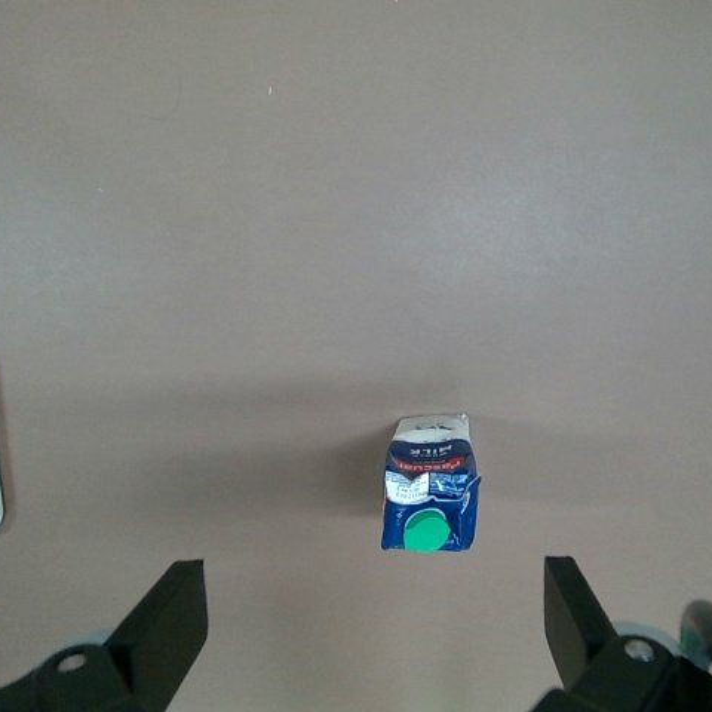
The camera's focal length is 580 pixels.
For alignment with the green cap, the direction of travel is right.
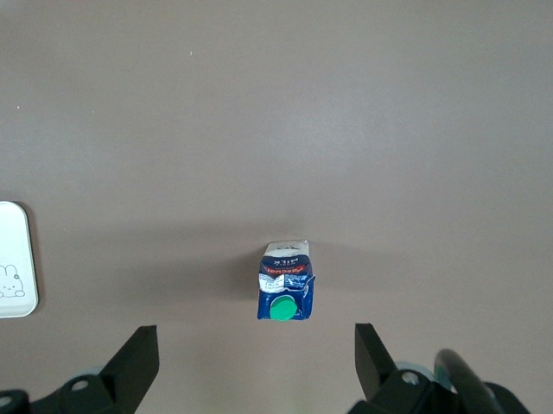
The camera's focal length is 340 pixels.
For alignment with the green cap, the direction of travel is right.
